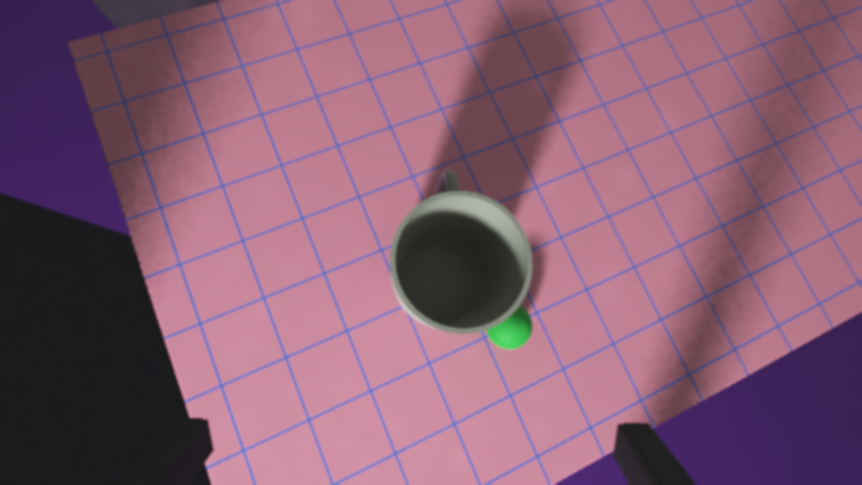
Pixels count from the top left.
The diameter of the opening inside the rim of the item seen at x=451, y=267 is 3.6 inches.
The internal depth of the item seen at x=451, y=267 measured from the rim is 4.7 inches.
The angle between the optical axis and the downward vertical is 13 deg.
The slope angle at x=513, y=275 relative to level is 89 deg.
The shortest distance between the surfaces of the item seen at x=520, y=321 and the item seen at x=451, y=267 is 0.3 inches.
